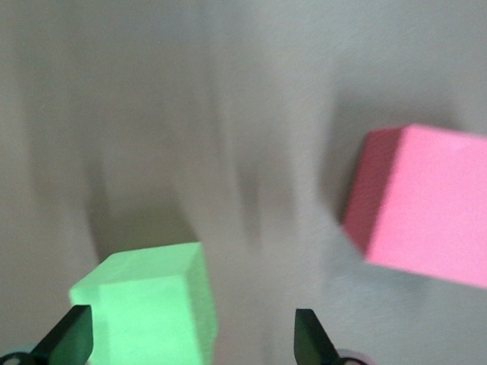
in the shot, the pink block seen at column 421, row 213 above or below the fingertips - above
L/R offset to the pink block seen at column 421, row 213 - 97 mm to the right
